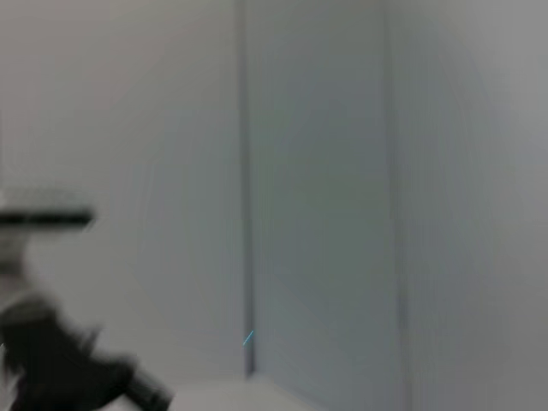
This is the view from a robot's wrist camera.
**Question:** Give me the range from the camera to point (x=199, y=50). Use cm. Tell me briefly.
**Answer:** The camera sees point (x=199, y=50) at a depth of 89.6 centimetres.

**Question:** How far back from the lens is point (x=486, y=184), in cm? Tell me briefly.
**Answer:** The distance from the camera to point (x=486, y=184) is 51.9 centimetres.

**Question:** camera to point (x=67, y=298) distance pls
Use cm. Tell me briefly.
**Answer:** The camera is separated from point (x=67, y=298) by 78.8 centimetres.

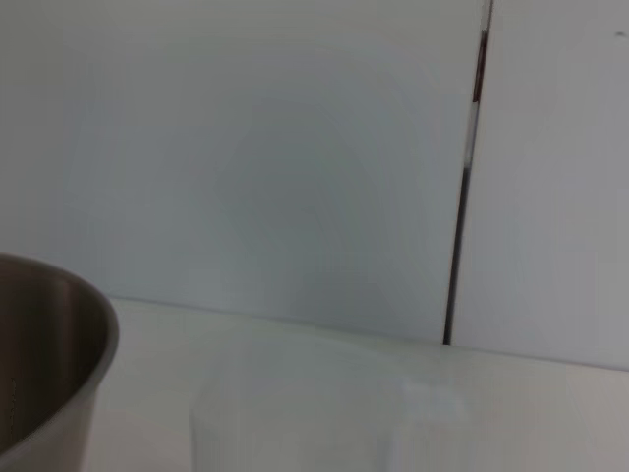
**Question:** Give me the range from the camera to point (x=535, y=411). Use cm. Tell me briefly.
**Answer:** The camera sees point (x=535, y=411) at a depth of 35.5 centimetres.

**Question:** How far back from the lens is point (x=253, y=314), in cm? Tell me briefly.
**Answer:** The distance from the camera to point (x=253, y=314) is 45.8 centimetres.

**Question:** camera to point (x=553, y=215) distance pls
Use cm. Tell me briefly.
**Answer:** The camera is separated from point (x=553, y=215) by 38.9 centimetres.

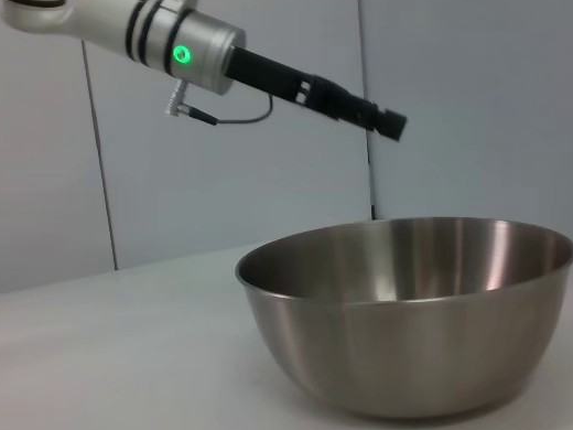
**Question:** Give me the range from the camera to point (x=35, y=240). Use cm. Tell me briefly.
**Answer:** The camera sees point (x=35, y=240) at a depth of 81.5 centimetres.

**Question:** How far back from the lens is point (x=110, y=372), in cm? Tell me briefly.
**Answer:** The distance from the camera to point (x=110, y=372) is 53.0 centimetres.

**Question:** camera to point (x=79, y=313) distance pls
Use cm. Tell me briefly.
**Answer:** The camera is separated from point (x=79, y=313) by 69.4 centimetres.

